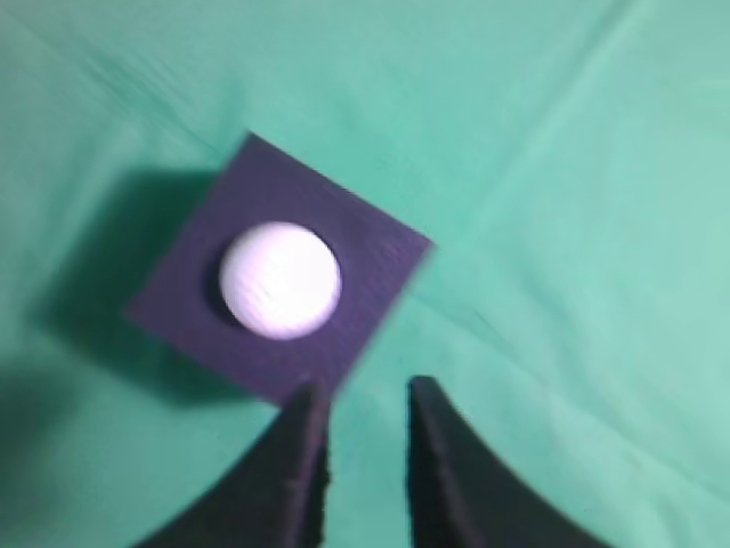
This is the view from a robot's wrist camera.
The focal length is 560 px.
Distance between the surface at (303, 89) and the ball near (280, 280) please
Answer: 0.140 metres
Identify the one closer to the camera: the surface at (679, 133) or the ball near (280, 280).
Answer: the ball near (280, 280)
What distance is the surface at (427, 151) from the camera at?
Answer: 0.298 metres
